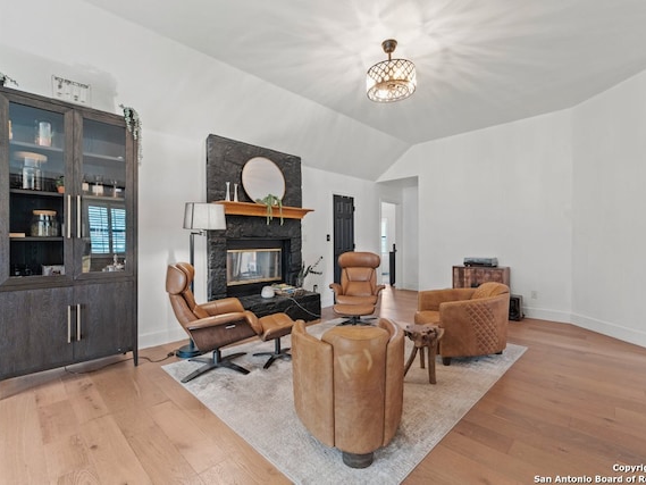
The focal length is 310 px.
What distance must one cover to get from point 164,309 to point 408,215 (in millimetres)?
5958

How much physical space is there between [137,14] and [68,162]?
1.35 m

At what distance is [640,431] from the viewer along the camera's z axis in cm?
198

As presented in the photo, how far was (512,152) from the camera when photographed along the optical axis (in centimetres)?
508

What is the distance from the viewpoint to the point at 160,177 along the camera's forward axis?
376 cm

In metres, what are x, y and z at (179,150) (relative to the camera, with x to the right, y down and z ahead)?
(-1.78, -1.14, 3.93)

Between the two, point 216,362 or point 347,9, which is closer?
point 347,9

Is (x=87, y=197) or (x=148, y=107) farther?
(x=148, y=107)

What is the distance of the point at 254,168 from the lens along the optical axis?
457cm

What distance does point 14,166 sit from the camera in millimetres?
2488

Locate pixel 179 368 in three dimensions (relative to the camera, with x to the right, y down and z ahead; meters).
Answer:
(-1.35, 1.19, 2.98)

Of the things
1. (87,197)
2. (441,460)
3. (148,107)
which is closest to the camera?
(441,460)

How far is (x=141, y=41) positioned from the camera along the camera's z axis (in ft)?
9.31

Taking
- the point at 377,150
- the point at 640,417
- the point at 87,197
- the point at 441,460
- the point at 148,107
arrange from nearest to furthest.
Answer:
the point at 441,460 → the point at 640,417 → the point at 87,197 → the point at 148,107 → the point at 377,150

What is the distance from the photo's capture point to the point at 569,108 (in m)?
4.52

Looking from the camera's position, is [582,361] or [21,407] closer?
[21,407]

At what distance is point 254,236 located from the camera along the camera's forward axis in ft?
15.1

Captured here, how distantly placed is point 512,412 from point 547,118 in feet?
14.7

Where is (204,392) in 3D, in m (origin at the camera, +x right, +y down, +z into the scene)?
(-0.94, 1.20, 2.52)

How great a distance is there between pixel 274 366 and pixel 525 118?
515cm

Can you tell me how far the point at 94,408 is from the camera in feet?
7.55

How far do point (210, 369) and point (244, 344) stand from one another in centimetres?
78

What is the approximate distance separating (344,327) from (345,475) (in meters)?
0.73
